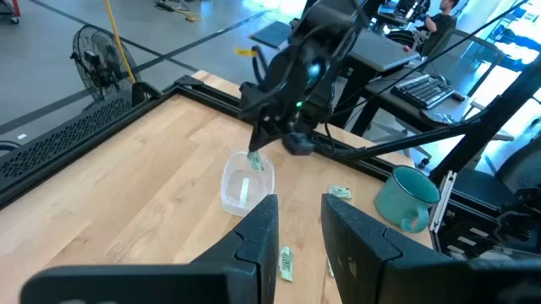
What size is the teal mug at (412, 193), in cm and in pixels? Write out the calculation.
Actual span ~ 13.3 cm
Edges: (394, 223), (425, 174)
Apparent span = sqrt((425 - 394)**2 + (223 - 174)**2) = 58 px
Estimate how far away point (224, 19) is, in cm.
403.0
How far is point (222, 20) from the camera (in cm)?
398.4
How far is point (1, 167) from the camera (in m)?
0.428
